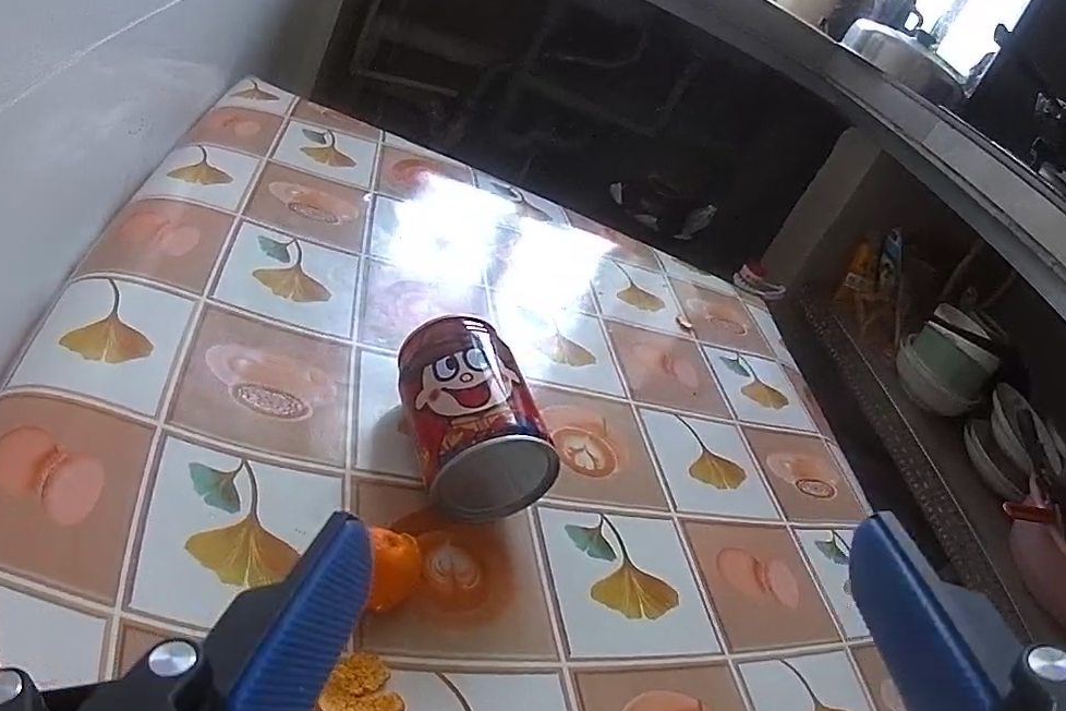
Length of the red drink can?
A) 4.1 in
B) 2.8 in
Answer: A
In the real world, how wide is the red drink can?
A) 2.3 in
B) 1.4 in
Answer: A
